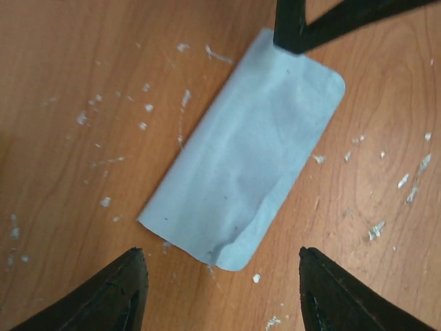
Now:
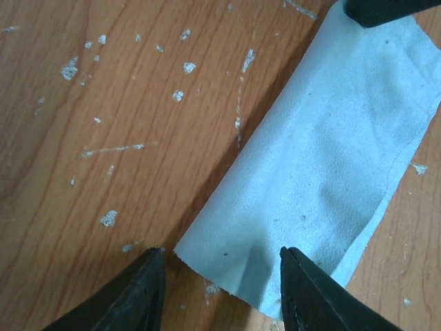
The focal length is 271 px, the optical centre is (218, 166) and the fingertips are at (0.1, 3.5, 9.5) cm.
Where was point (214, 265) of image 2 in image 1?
[160, 225]
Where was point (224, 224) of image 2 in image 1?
[166, 201]
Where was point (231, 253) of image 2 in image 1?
[170, 218]
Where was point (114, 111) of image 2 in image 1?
[106, 139]
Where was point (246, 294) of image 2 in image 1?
[180, 244]
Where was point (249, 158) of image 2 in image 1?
[182, 160]
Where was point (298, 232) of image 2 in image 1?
[222, 206]
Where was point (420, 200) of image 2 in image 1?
[320, 182]
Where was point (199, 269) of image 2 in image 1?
[151, 228]
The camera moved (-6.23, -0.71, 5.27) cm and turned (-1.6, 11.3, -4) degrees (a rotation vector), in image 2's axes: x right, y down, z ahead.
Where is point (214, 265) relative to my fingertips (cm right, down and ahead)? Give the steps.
In image 1: (160, 225)
Lens distortion: small
Without the rotation = (160, 225) rotated by (1.6, -11.3, 4) degrees = (97, 214)
Shift in x = 97 - 214 = -117 px
Pixels from centre = 97 - 218 = -121 px
Depth = (focal length × move right - pixels from centre × move ahead) / shift = (271 × (-6.23) - (-121) × 5.27) / (-117) = (-1688.33 - (-637.67)) / (-117) = -1050.66 / (-117) = 9.0 cm
Right of the camera = (x - centre x) × depth / focal length = (214 - 218) × 9.0 / 271 = -0.1 cm
Down from the camera = (y - centre y) × depth / focal length = (265 - 166) × 9.0 / 271 = 3.3 cm
From the fingertips = (right, down, depth) - fingertips = (-0.1, 3.3, 9.0) - (0.1, 3.5, 9.5) = (-0.2, -0.2, -0.5) cm
Is that point where the fingertips would close? yes
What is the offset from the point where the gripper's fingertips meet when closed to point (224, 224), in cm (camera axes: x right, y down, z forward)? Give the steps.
In image 1: (166, 201)
Lens distortion: small
Without the rotation = (166, 201) rotated by (1.6, -11.3, 4) degrees = (106, 189)
Shift in x = 106 - 224 = -118 px
Pixels from centre = 106 - 218 = -112 px
Depth = (focal length × move right - pixels from centre × move ahead) / shift = (271 × (-6.23) - (-112) × 5.27) / (-118) = (-1688.33 - (-590.24)) / (-118) = -1098.09 / (-118) = 9.3 cm
Right of the camera = (x - centre x) × depth / focal length = (224 - 218) × 9.3 / 271 = 0.2 cm
Down from the camera = (y - centre y) × depth / focal length = (224 - 166) × 9.3 / 271 = 2.0 cm
From the fingertips = (right, down, depth) - fingertips = (0.2, 2.0, 9.3) - (0.1, 3.5, 9.5) = (0.1, -1.5, -0.2) cm
Is that point where the fingertips would close? maybe
